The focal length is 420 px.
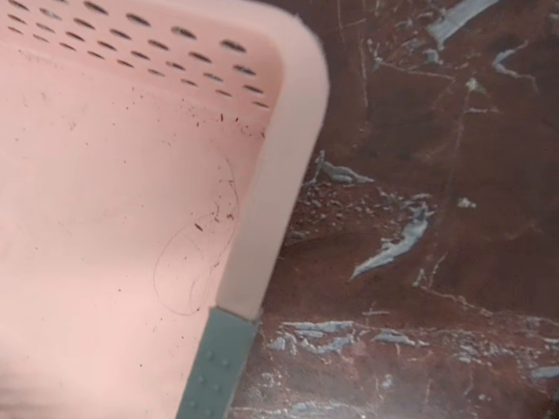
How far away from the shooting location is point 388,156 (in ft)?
0.590

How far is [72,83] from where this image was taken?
19.5 centimetres

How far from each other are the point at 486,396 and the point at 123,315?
0.150 metres

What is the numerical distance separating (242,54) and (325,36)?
77mm

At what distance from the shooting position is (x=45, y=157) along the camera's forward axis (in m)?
0.195

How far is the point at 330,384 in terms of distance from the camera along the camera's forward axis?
0.178 meters

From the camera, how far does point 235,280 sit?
3.94 inches

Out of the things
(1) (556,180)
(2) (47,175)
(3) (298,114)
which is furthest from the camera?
(2) (47,175)

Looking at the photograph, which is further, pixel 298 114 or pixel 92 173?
pixel 92 173

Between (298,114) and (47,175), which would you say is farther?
(47,175)

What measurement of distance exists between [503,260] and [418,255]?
28 mm

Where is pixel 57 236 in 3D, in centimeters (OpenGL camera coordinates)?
(-11.1, -1.2, -19.2)

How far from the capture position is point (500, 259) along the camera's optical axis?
0.174 m

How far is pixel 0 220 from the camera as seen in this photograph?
0.197 meters

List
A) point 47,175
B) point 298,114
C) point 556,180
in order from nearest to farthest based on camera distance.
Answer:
point 298,114 → point 556,180 → point 47,175

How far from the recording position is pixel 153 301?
0.605 ft

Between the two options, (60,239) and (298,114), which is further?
(60,239)

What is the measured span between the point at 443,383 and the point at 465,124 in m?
0.091

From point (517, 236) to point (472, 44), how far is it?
0.067 m

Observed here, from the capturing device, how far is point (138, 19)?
0.119m

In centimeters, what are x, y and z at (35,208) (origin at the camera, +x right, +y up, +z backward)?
(-12.4, 0.1, -19.4)

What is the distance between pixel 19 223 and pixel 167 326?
0.310 feet

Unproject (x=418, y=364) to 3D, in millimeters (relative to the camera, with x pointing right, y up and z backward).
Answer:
(51, -57, -175)
